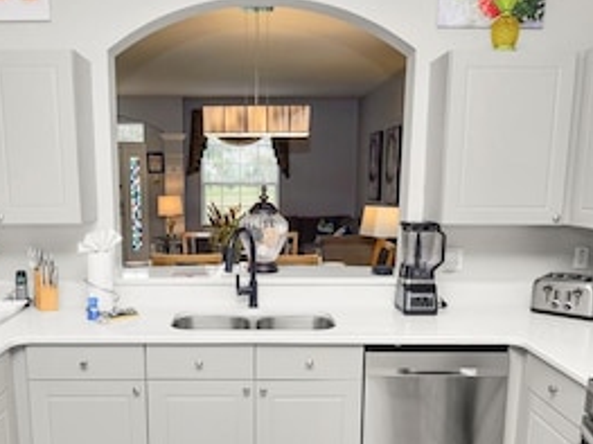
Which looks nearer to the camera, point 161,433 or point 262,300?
point 161,433

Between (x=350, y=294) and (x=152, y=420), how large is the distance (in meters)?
1.19

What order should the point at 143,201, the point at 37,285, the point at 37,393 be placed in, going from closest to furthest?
the point at 37,393, the point at 37,285, the point at 143,201

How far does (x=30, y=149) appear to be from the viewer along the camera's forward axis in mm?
2605

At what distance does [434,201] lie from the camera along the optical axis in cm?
292

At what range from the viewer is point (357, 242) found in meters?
6.68

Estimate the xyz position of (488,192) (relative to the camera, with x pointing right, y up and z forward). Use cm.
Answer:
(85, 12, 278)

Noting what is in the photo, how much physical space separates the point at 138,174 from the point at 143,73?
6.67 ft

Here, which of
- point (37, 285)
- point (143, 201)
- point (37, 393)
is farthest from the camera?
point (143, 201)

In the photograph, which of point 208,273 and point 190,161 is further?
point 190,161

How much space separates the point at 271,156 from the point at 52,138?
7760 millimetres

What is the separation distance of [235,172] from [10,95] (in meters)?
7.67

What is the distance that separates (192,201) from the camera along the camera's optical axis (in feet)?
33.4

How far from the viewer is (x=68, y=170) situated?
2626mm

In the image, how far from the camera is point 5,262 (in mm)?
2911

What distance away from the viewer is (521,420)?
8.02ft

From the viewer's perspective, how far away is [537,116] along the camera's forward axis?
2.75m

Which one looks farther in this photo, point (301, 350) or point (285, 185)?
point (285, 185)

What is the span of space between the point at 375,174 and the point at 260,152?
2278 millimetres

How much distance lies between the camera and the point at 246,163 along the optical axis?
405 inches

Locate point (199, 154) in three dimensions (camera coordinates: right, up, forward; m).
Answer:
(-1.55, 1.01, 9.40)

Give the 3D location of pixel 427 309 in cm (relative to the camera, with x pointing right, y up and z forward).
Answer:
(61, -43, 284)

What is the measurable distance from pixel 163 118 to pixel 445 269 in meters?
7.62
